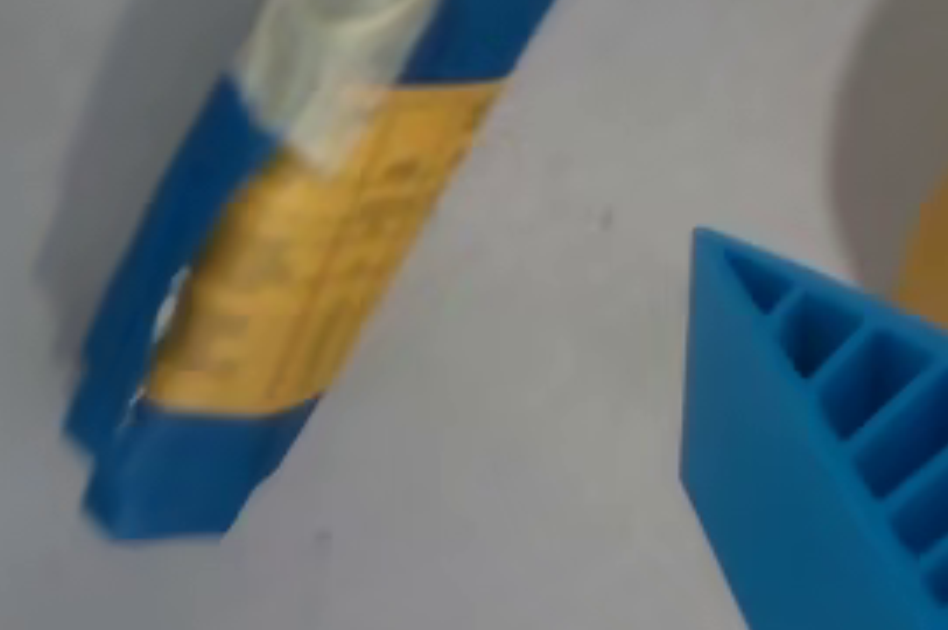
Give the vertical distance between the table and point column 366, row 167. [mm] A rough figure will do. Around 32 millimeters
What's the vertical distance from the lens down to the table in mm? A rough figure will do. Around 277 millimeters
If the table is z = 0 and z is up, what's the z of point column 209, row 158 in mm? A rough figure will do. Around 28 millimeters
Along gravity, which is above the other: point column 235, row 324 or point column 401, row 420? Point column 235, row 324
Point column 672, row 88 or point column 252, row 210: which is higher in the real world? Point column 252, row 210
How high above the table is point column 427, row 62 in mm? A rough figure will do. Around 30 millimeters
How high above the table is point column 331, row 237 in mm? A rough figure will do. Around 32 millimeters
